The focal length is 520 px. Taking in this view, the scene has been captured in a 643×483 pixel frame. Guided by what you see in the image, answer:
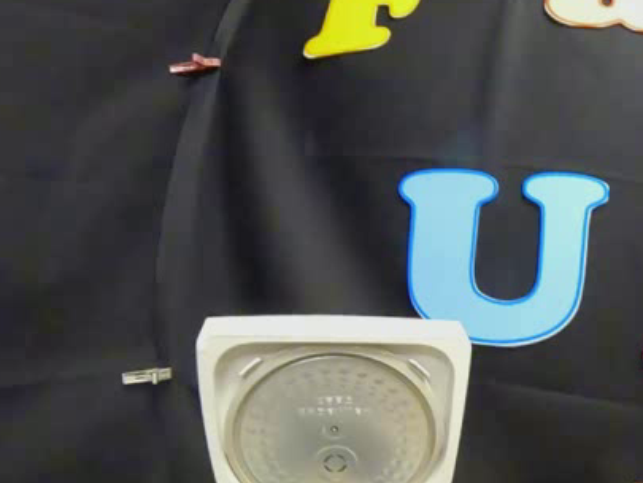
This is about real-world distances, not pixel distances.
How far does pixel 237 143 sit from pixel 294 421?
0.711 metres

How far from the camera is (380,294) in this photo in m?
0.816

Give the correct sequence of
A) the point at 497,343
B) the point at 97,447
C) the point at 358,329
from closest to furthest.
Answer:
the point at 358,329 < the point at 497,343 < the point at 97,447

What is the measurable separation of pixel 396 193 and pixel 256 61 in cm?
49.1

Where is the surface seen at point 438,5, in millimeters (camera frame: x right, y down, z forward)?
(169, -528, 873)

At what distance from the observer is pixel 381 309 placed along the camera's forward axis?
809 mm

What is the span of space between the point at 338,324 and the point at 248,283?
0.552 meters

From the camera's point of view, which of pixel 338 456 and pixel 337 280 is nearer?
pixel 338 456

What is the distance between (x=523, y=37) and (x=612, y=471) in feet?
2.673

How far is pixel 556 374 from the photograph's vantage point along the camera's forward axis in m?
0.640

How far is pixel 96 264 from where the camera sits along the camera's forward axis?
895mm

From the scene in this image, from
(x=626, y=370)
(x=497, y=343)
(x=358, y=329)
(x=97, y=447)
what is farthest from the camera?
(x=97, y=447)

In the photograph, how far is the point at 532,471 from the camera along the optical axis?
0.620 m

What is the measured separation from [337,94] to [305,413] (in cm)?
70.4

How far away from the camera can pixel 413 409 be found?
424 millimetres

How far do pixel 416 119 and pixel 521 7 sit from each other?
30.7cm

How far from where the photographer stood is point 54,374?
79.5 cm

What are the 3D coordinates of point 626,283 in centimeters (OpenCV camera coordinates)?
(42.0, 4.9, 61.8)

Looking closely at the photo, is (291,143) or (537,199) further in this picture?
(291,143)

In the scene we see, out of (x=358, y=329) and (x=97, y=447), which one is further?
(x=97, y=447)

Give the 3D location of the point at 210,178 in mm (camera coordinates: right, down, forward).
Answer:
(-229, -152, 1020)

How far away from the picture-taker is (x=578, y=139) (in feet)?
2.277

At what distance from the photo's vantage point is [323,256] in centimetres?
87.2
